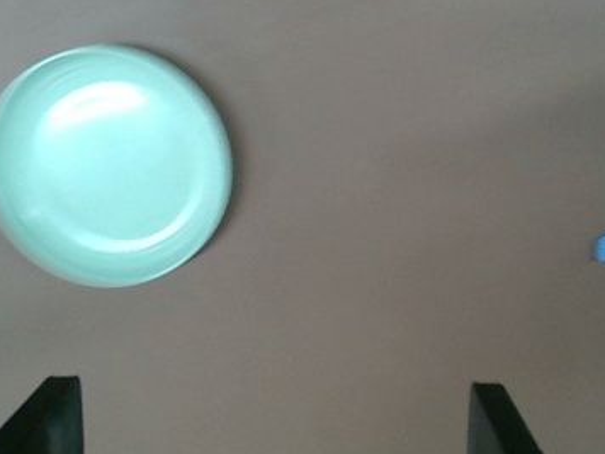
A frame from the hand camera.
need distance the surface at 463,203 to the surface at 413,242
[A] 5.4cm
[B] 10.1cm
[A]
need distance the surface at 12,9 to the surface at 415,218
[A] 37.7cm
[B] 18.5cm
[A]
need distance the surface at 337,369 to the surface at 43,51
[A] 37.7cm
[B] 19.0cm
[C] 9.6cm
[A]
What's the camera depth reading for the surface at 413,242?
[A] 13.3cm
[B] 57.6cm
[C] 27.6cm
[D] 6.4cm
[B]
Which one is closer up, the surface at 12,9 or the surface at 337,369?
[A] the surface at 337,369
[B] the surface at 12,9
[B]
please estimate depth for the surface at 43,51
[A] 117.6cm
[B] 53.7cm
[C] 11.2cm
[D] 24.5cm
[B]
